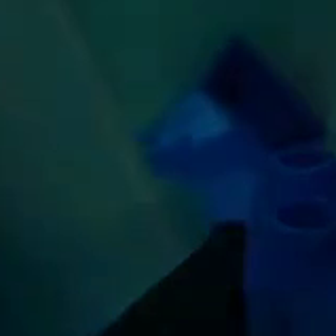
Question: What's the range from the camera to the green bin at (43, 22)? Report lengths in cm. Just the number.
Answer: 17.5

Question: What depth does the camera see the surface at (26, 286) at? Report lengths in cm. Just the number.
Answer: 21.5

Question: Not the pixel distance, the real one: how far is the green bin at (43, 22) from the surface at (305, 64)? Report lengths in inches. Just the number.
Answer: 2.6

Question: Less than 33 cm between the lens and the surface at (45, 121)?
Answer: yes

